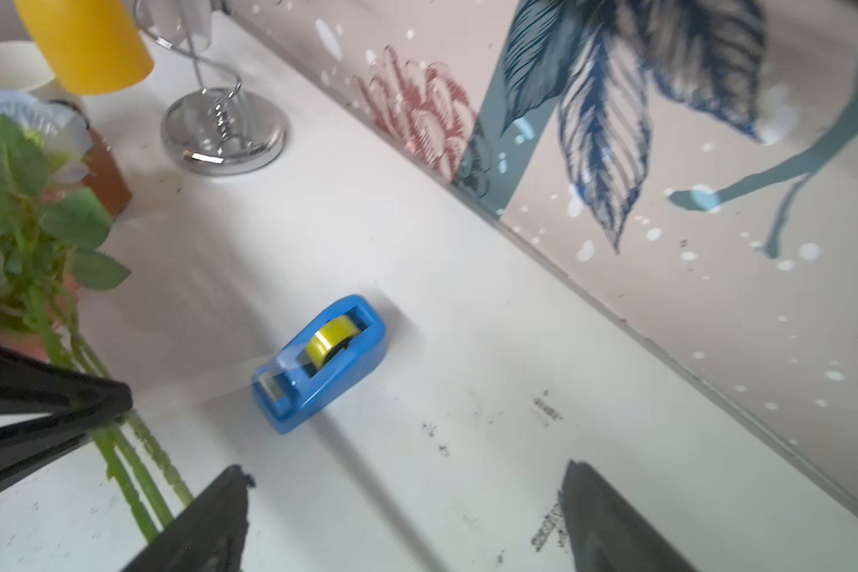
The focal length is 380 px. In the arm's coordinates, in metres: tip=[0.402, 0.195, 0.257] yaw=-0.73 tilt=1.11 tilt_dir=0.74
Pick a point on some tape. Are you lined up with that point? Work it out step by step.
Tape: pixel (319, 357)
Spot straight below the gripper: (344, 541)
Gap right in the picture ~ -0.037 m
Gap up in the picture ~ 0.115 m
Picture right, in the arm's axes = (cos(yaw), sin(yaw)) = (cos(-0.73), sin(-0.73)) = (0.745, -0.667)
Picture up, in the arm's axes = (-sin(yaw), cos(yaw)) = (0.667, 0.745)
Move = gap right * picture right + gap up * picture up = -0.037 * (0.745, -0.667) + 0.115 * (0.667, 0.745) = (0.049, 0.110) m
New position = tip + move = (0.402, 0.195) + (0.049, 0.110) = (0.451, 0.305) m
Length of the move = sqrt(0.049**2 + 0.110**2) = 0.120 m
Lined up (within 0.02 m)? 0.120 >= 0.02, so no
